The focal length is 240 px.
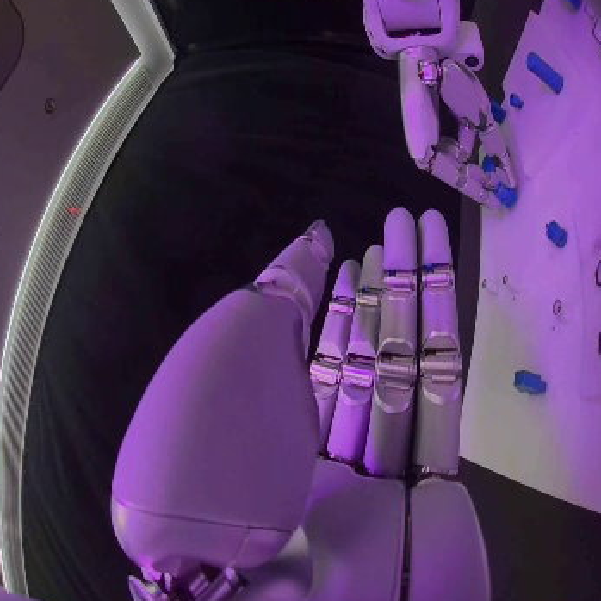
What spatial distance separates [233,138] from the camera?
802 mm

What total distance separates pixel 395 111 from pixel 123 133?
130.5 centimetres

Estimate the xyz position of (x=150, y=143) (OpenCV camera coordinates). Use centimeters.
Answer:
(-67.9, -60.1, 87.1)

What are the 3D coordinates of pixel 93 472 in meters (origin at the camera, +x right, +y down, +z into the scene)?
(-0.782, 0.518, 0.575)

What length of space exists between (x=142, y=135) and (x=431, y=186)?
4.182 feet

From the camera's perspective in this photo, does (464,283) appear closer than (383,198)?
Yes

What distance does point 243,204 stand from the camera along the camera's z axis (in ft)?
2.398

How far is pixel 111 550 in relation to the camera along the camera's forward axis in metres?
0.473

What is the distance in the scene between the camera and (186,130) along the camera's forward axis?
0.852m

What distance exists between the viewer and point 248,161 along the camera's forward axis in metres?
0.768

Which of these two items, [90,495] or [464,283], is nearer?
[464,283]

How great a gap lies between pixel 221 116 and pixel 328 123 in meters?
0.441

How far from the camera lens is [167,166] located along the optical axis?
81.6cm

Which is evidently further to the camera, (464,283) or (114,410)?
(114,410)

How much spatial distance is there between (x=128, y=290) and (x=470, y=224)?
0.974m

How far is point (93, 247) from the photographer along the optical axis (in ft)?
2.551

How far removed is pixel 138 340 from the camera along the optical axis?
2.196 feet

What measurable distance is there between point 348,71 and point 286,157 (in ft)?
1.573

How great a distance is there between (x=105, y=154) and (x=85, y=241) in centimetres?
39.1

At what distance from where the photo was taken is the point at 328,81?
823 mm

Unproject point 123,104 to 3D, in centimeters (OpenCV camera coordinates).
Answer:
(-91.7, -87.0, 87.2)
